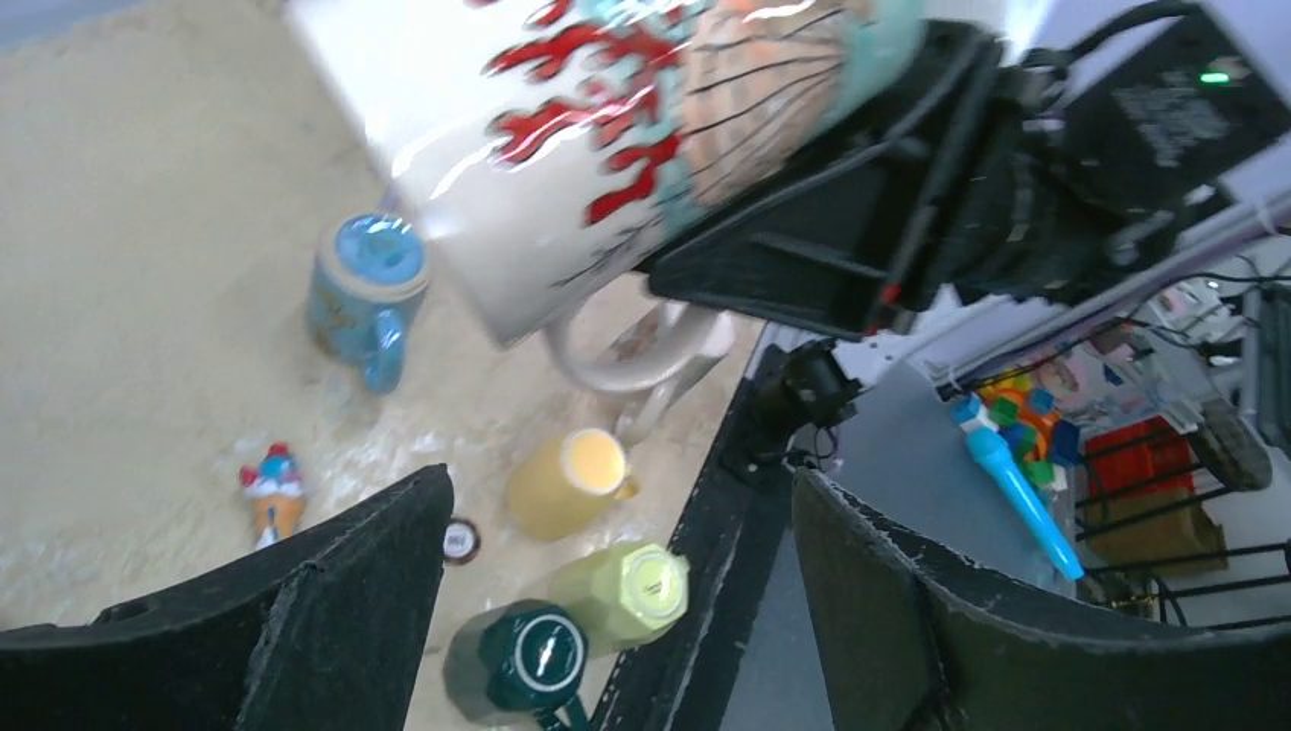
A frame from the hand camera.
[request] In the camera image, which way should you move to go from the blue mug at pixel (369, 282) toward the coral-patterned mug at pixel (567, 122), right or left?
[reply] right
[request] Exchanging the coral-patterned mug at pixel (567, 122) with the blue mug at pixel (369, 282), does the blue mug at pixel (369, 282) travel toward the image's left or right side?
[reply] right
